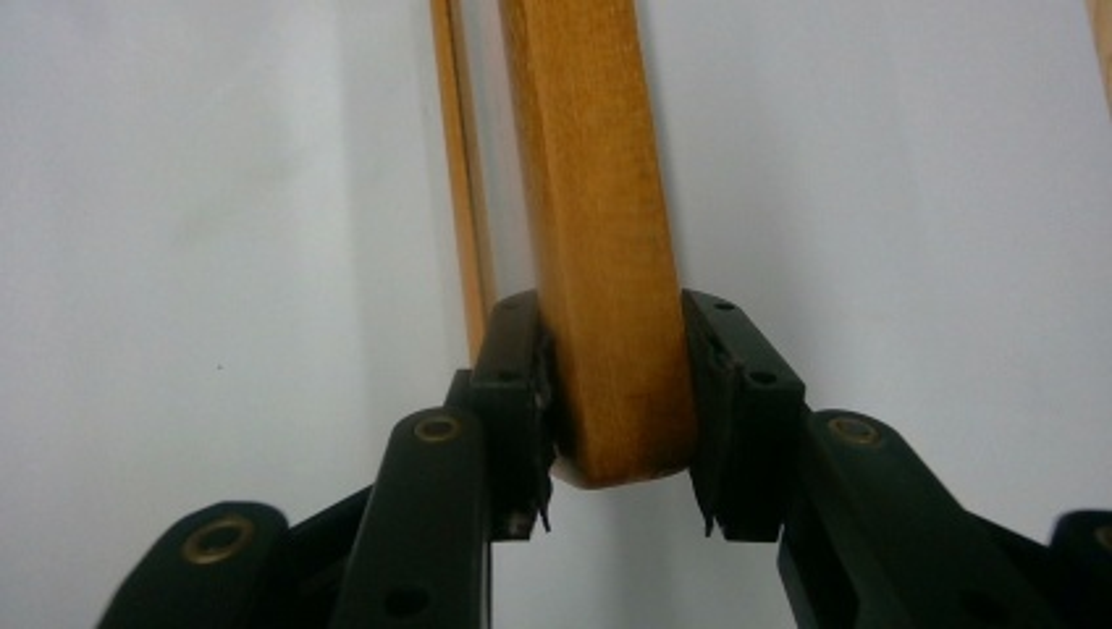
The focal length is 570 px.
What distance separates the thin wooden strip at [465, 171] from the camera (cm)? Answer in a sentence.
The camera is separated from the thin wooden strip at [465, 171] by 21.0 cm.
